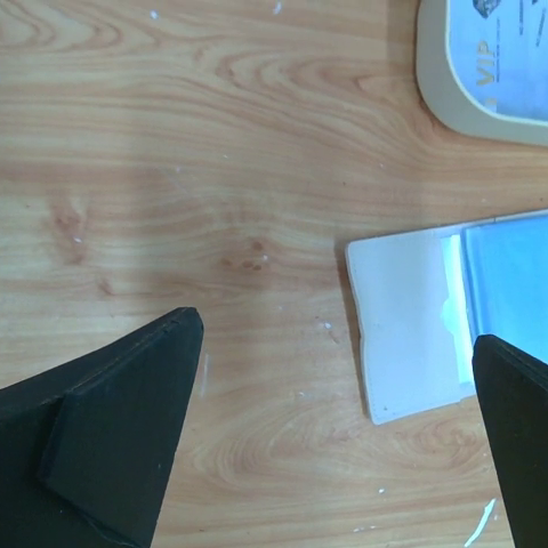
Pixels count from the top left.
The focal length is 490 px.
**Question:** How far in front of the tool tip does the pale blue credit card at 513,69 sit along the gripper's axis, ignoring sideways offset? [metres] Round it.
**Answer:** 0.21m.

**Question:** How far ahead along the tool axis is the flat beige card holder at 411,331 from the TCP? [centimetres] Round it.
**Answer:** 8cm.

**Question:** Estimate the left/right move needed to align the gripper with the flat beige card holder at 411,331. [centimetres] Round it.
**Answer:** 5cm right.

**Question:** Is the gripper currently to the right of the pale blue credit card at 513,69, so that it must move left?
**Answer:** No.

